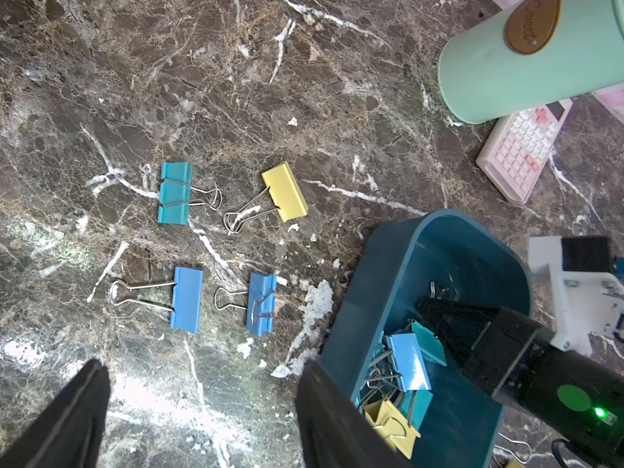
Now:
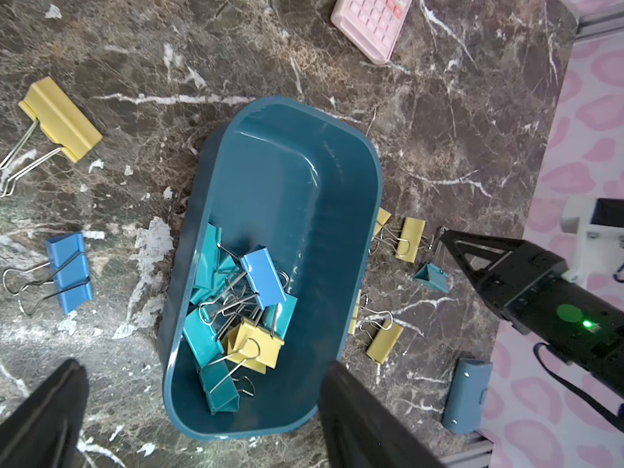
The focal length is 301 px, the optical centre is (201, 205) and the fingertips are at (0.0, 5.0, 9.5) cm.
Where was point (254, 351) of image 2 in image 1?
[399, 432]
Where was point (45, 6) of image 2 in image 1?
[289, 117]
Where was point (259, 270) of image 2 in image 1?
[402, 354]
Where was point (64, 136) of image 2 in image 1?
[284, 203]
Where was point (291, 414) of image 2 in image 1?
out of view
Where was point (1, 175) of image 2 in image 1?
[236, 218]
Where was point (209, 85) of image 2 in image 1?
[380, 190]
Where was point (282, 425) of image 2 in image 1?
out of view
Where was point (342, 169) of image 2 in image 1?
[486, 284]
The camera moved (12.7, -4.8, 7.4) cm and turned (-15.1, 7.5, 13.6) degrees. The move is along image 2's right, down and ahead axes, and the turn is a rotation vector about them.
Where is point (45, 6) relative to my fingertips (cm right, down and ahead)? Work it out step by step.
Match in image 1: (289, 117)
Lens distortion: small
Corrected for the turn = (289, 117) rotated by (15.1, -7.5, -13.6) degrees = (221, 9)
Shift in x = 221 − 45 = 176 px
Pixels from centre = 221 − 201 = 20 px
Depth = (focal length × move right − pixels from centre × move ahead) ÷ shift = (301 × 12.7 − 20 × 7.4) ÷ 176 = (3822.7 − 148) ÷ 176 = 3674.7 ÷ 176 = 20.9 cm
Right of the camera ≈ -10.8 cm
Down from the camera ≈ -13.1 cm
From the fingertips = (right, down, depth) − fingertips = (-10.8, -13.1, 20.9) − (0.0, 5.0, 9.5) = (-10.8, -18.1, 11.4) cm
Between the fingers? no
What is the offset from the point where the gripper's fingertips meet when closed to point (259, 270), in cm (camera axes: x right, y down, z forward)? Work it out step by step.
Match in image 1: (402, 354)
Lens distortion: small
Corrected for the turn = (402, 354) rotated by (15.1, -7.5, -13.6) degrees = (355, 220)
Shift in x = 355 − 259 = 96 px
Pixels from centre = 355 − 201 = 154 px
Depth = (focal length × move right − pixels from centre × move ahead) ÷ shift = (301 × 12.7 − 154 × 7.4) ÷ 96 = (3822.7 − 1139.6) ÷ 96 = 2683.1 ÷ 96 = 27.9 cm
Right of the camera ≈ 5.4 cm
Down from the camera ≈ 5.6 cm
From the fingertips = (right, down, depth) − fingertips = (5.4, 5.6, 27.9) − (0.0, 5.0, 9.5) = (5.4, 0.6, 18.4) cm
Between the fingers? no
